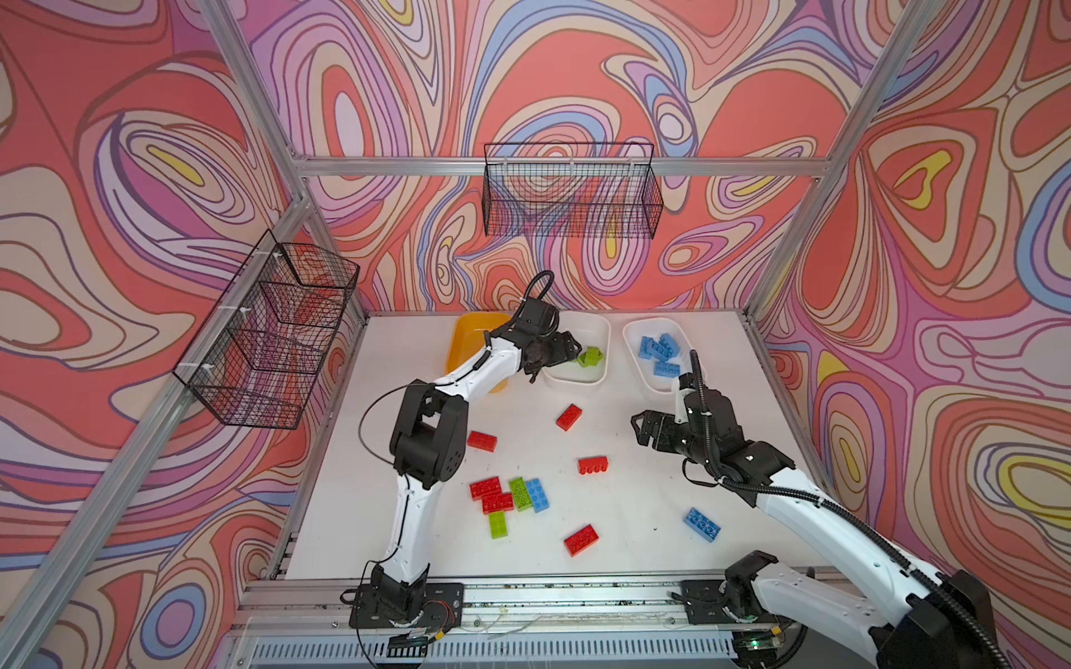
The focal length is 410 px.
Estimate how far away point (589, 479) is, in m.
0.91
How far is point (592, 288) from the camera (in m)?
1.24
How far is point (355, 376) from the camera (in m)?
1.10
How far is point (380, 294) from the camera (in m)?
1.23
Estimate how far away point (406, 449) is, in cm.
57.0
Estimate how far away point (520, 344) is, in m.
0.71
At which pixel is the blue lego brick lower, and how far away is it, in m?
(664, 351), 1.116 m
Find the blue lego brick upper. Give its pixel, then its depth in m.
(648, 348), 1.114 m
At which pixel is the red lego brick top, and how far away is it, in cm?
(566, 421), 99.0 cm
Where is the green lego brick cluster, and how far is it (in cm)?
(522, 497), 86.2 cm
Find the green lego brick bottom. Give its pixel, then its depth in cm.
(497, 520), 83.3 cm
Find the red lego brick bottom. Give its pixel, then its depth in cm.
(584, 539), 81.1 cm
